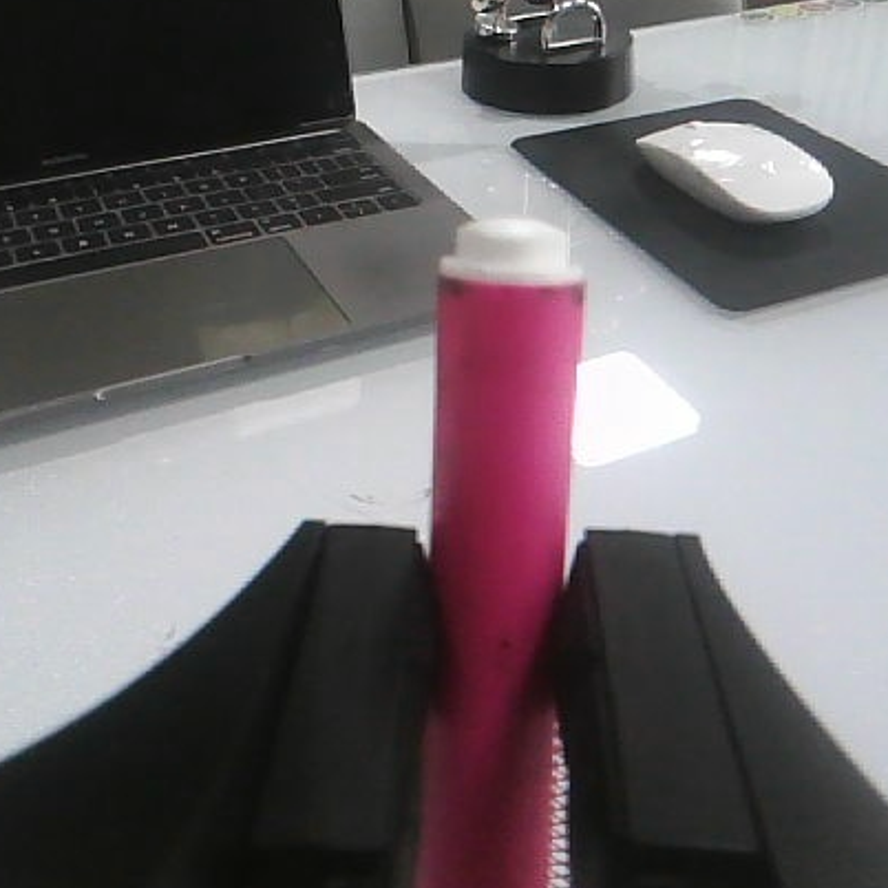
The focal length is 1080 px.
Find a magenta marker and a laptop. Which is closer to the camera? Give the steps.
Magenta marker: pixel (511, 288), depth: about 9.9 cm
Laptop: pixel (89, 175), depth: about 53.0 cm
Comparison: 9.9 < 53.0
Closer: magenta marker
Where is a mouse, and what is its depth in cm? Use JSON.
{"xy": [752, 175], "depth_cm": 50.8}
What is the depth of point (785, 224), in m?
0.509
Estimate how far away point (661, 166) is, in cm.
54.0
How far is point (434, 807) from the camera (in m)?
0.113
